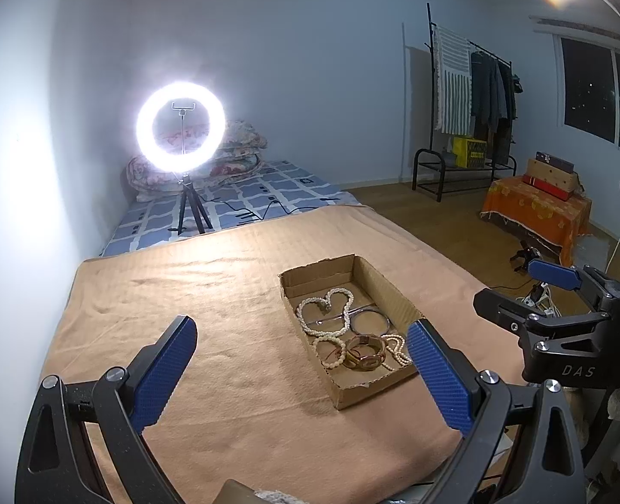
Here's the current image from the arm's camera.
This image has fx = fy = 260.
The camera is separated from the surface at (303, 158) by 1.91 m.
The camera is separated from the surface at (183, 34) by 1.12 m.
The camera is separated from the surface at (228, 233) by 0.76 m.
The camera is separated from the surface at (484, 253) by 1.25 m.
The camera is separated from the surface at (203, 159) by 0.70 m.
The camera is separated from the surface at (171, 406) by 0.30 m.
